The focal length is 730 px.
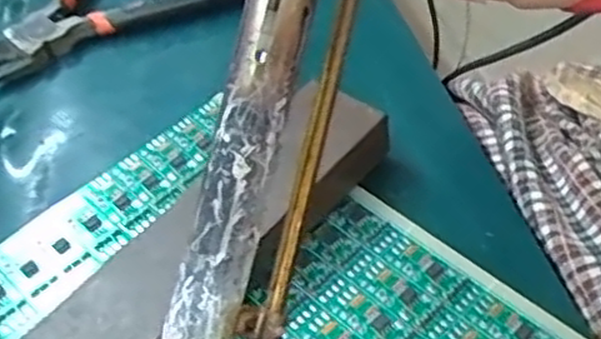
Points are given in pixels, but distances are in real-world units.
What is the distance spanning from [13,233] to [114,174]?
0.038 meters

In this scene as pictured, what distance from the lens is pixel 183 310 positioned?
13.6cm

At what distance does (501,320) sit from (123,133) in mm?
156

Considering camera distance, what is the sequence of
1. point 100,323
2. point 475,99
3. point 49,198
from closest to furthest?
point 100,323, point 49,198, point 475,99

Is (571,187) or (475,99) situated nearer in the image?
(571,187)

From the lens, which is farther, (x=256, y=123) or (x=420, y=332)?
(x=420, y=332)

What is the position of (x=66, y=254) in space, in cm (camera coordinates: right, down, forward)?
(-7.5, 2.8, 24.2)

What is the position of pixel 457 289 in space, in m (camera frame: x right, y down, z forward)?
(0.047, 0.036, 0.214)

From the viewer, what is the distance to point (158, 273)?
21.0 cm

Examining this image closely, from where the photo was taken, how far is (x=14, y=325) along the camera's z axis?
0.227 meters

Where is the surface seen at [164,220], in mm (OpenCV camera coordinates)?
(-40, 15, 222)

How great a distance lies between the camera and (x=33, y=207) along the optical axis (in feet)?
0.848

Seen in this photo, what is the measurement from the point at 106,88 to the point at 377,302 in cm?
14.9

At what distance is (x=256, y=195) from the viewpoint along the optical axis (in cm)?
13.7

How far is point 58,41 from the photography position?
311 mm

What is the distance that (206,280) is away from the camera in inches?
5.32

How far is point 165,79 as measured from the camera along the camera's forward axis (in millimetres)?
299

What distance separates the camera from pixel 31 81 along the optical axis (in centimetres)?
30.6

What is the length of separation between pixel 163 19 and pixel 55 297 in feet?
0.448

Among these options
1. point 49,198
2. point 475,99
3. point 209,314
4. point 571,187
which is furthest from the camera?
point 475,99

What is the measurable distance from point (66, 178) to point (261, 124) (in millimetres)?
153

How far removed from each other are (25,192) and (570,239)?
0.197 meters

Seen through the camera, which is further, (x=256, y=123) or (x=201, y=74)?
(x=201, y=74)
